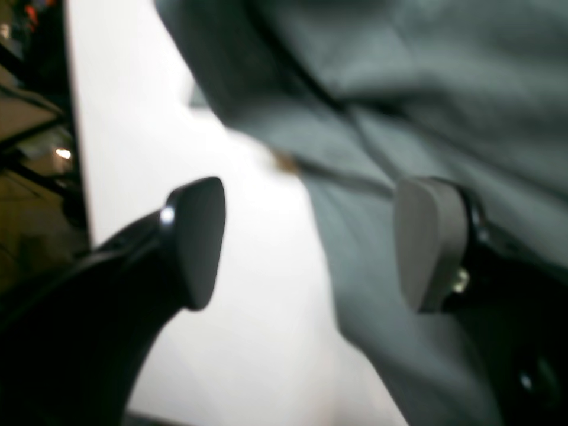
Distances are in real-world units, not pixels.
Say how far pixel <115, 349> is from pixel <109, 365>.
0.3 centimeters.
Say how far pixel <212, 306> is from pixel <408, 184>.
24.7 centimeters.
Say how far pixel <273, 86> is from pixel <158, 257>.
17.9 centimeters.
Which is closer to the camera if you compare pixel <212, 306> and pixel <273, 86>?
Pixel <273, 86>.
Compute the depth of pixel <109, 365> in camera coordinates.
6.8 centimeters.
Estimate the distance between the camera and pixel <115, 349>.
6.9 centimeters.
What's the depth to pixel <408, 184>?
8.7 centimeters.
